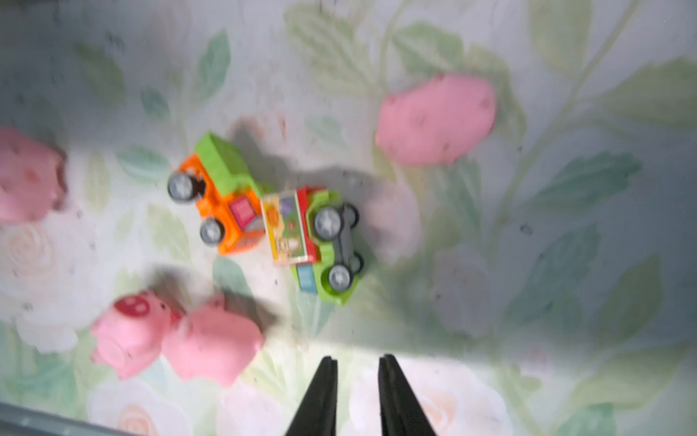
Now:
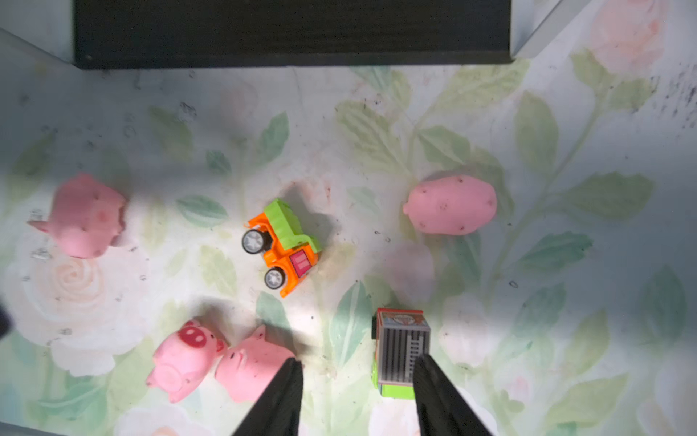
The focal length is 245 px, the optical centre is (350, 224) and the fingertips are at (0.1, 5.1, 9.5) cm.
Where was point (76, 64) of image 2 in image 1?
out of view
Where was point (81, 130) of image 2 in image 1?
[9, 82]
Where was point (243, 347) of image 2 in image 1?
[189, 317]
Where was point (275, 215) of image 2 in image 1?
[208, 153]
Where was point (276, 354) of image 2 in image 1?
[230, 324]
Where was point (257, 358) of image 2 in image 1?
[204, 329]
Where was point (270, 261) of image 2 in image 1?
[205, 211]
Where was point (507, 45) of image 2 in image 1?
out of view
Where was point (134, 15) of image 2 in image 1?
out of view
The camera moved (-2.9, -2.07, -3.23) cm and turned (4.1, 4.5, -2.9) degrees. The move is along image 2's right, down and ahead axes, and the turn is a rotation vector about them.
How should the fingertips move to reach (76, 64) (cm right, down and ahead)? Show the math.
In image 1: out of view, so can't triangulate
Estimated depth ≈ 16.5 cm
Right of the camera ≈ -18.5 cm
Down from the camera ≈ -10.1 cm
Offset = (right, down, depth) - fingertips = (-18.5, -10.1, 16.5) - (0.1, 5.1, 9.5) = (-18.6, -15.2, 7.0) cm
Between the fingers? no
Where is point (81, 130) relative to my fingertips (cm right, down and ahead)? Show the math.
In image 1: (9, 82)
Lens distortion: small
Without the rotation = (9, 82) rotated by (-4.1, -4.5, 2.9) degrees = (-29, 71)
Shift in x = -29 - 81 = -110 px
Pixels from centre = -29 - 350 = -379 px
Depth = (focal length · move right - pixels from centre · move ahead) / shift = (245 · (-2.9) - (-379) · (-3.23)) / (-110) = (-710.5 - 1224.17) / (-110) = -1934.67 / (-110) = 17.6 cm
Right of the camera ≈ -19.4 cm
Down from the camera ≈ -6.3 cm
Offset = (right, down, depth) - fingertips = (-19.4, -6.3, 17.6) - (0.1, 5.1, 9.5) = (-19.5, -11.4, 8.1) cm
Between the fingers? no
